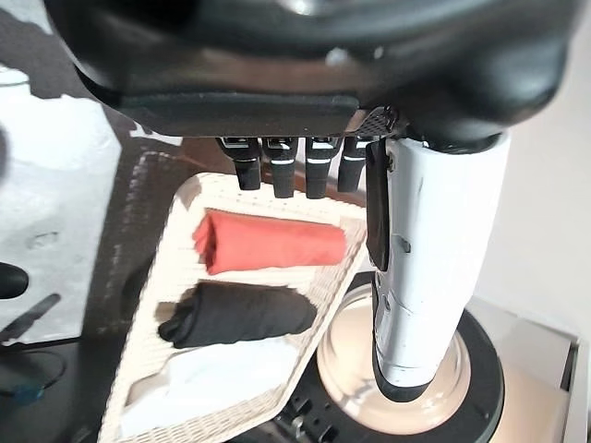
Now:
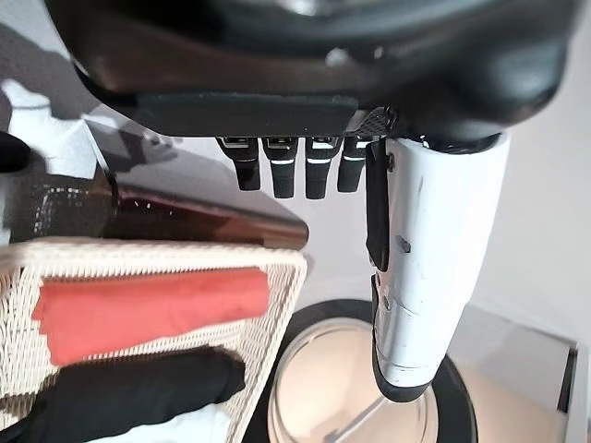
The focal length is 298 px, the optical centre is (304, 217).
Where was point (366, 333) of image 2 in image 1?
hidden
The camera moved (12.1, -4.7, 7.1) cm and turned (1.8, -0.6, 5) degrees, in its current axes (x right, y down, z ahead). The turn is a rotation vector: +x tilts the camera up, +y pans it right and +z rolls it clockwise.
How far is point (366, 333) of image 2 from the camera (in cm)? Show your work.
Match in image 1: hidden, so can't triangulate
Depth ≈ 56.0 cm
